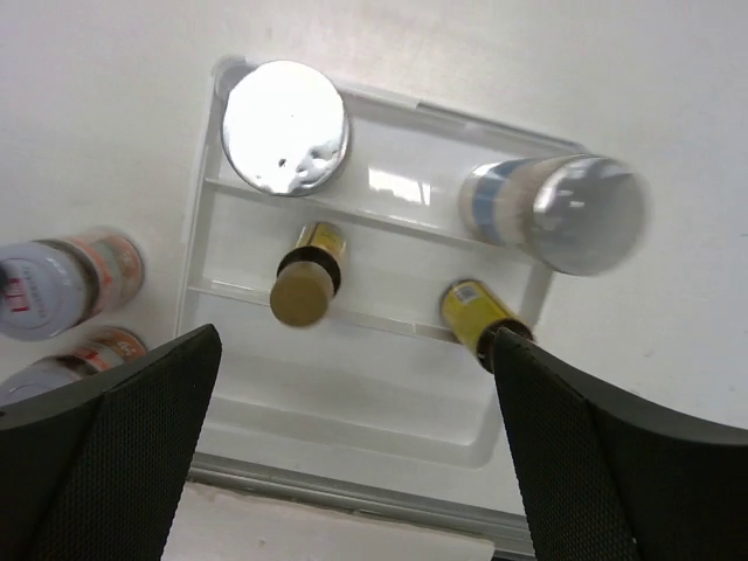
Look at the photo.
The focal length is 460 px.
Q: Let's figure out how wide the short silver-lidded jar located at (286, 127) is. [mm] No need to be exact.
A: 55 mm
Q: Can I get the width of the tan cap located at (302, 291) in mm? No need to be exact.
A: 26 mm
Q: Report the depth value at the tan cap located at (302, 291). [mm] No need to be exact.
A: 212 mm
